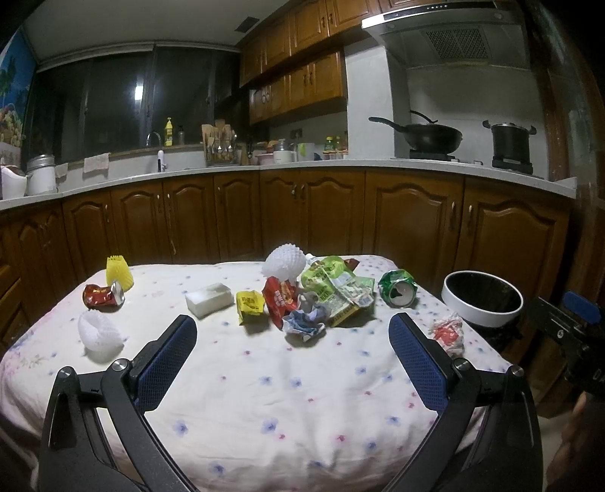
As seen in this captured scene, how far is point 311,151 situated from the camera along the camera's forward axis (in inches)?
62.14

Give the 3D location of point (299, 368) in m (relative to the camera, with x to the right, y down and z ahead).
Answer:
(0.010, 0.150, 0.267)

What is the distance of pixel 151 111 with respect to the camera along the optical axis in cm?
156.1

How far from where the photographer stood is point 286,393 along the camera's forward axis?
228 millimetres

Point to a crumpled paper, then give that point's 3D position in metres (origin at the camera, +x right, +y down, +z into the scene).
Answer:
(307, 322), at (0.022, 0.104, 0.324)

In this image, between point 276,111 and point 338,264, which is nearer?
point 338,264

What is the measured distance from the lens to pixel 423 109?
110.9cm

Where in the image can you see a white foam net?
[284,263]

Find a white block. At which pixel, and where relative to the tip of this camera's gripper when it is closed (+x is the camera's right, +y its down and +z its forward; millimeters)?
(208,298), offset (-145, 51, 252)

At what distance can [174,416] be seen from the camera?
7.10 inches

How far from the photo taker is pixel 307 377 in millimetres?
251

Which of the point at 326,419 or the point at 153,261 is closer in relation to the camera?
the point at 326,419

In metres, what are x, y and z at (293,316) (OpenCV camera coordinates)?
(0.002, 0.098, 0.333)

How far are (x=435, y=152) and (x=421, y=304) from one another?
0.88 metres

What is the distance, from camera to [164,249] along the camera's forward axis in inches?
53.11

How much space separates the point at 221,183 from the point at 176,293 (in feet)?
3.97

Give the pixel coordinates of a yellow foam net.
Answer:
(119,271)

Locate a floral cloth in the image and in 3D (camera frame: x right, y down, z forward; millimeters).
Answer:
(264, 378), at (-33, 156, 250)

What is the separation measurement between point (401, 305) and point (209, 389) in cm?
34.5

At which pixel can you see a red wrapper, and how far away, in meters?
[278, 298], 0.355 meters

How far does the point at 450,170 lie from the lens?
2.155 ft

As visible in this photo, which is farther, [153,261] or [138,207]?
[153,261]

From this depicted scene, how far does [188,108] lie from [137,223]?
1293 mm
